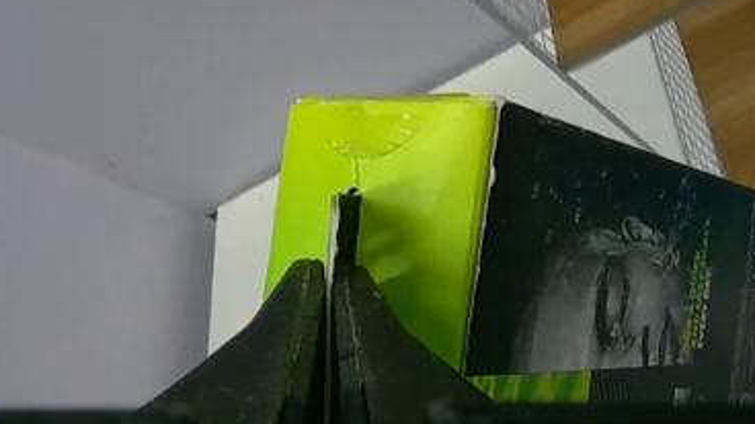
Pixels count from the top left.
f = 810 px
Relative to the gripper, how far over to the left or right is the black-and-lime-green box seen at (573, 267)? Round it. Best guess: 0.05 m right.
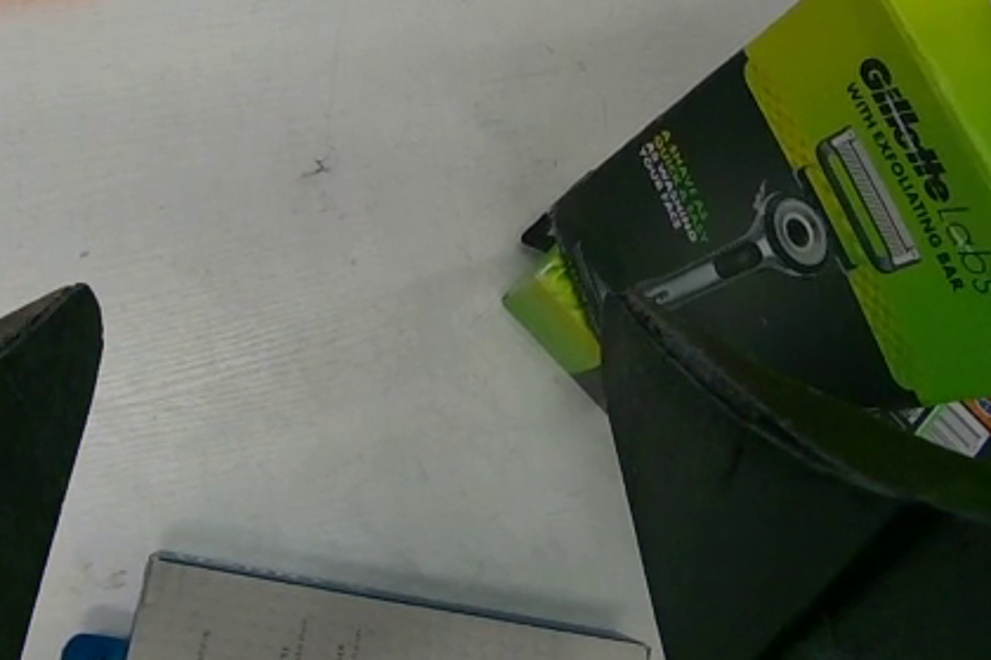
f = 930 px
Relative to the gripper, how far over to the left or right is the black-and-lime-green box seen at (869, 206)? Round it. Best guess: 0.12 m right.
